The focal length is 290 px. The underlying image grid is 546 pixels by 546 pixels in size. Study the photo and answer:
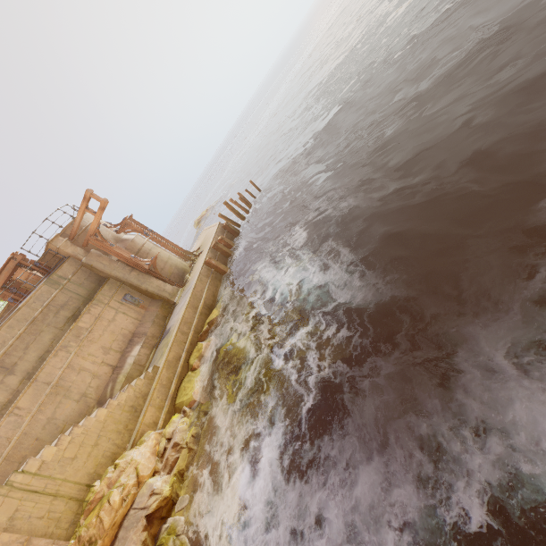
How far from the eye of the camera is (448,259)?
631 centimetres

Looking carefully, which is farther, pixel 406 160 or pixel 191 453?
pixel 406 160

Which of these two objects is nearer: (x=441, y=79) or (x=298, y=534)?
(x=298, y=534)

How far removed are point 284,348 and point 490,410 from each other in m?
5.24

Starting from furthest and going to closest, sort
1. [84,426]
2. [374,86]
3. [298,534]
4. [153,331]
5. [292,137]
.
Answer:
1. [292,137]
2. [374,86]
3. [153,331]
4. [84,426]
5. [298,534]

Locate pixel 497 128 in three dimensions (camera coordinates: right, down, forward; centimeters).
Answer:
(570, -368, 728)

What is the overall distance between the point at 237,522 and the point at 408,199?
956cm

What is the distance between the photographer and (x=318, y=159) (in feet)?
58.6

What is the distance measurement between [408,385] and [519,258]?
10.0 feet

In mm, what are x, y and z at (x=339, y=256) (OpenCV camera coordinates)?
(2156, -520, 9320)

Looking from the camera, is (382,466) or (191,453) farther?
(191,453)

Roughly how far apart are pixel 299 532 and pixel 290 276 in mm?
7815

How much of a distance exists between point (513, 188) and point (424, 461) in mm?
5680

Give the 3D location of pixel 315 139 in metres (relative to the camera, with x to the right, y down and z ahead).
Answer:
(3.07, -9.72, 21.03)

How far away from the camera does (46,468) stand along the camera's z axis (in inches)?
318

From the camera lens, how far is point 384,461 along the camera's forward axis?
4.90 meters

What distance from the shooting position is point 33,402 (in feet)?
35.2

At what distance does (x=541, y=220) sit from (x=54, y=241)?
742 inches

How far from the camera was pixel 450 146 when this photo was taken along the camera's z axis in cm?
837

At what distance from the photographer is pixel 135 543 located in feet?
23.9

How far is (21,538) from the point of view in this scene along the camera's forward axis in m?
7.07

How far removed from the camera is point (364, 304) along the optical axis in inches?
291

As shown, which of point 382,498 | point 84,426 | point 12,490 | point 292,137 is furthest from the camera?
point 292,137
